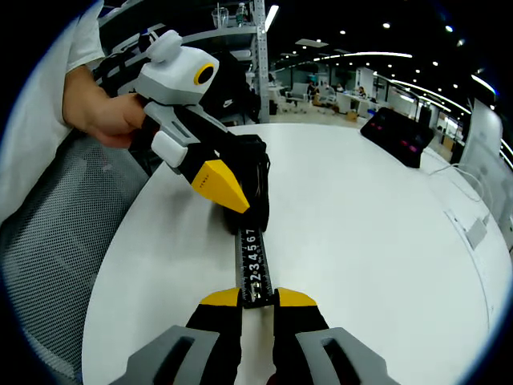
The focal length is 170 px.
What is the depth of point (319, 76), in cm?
409.7
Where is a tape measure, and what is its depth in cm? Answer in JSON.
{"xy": [253, 278], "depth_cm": 11.5}
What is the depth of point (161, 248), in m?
0.170
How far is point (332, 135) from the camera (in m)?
0.428
